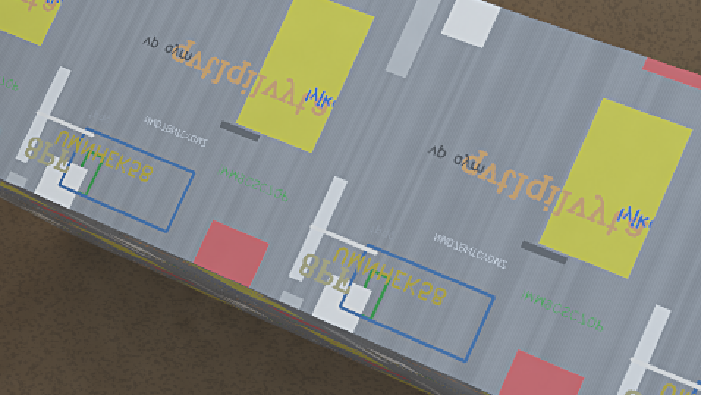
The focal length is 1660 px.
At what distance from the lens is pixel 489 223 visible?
301 millimetres

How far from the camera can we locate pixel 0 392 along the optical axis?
440 millimetres

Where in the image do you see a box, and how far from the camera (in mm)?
[376,166], 311 mm

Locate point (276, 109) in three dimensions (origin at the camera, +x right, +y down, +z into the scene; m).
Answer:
(-0.014, -0.017, 0.320)

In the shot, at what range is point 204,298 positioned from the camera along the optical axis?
477mm

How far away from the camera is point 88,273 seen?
0.483 metres

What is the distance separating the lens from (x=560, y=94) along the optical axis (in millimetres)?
303

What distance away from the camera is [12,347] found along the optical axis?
455mm

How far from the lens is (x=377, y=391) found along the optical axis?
45.1 centimetres

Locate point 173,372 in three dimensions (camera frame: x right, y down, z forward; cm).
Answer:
(-4.8, 4.7, 45.1)

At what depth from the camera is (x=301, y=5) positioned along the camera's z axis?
1.064 feet
